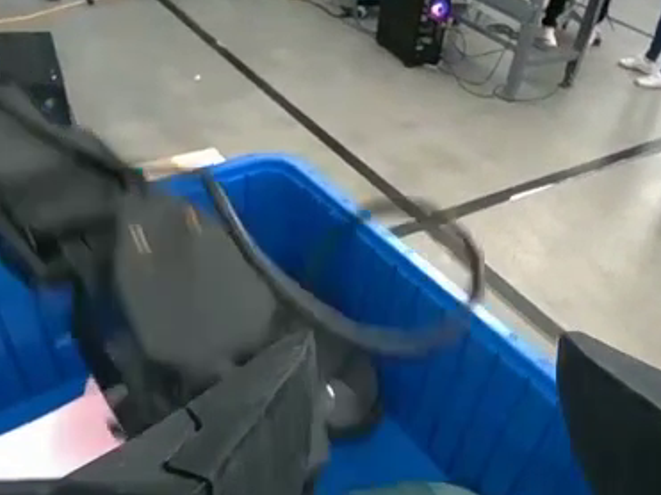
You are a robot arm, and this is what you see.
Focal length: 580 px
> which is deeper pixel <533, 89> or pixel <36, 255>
Pixel <533, 89> is deeper.
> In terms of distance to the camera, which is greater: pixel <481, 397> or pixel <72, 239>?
I'd go with pixel <481, 397>.
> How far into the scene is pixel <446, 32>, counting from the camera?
About 3.62m.
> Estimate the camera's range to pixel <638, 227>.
About 2.49m from the camera.
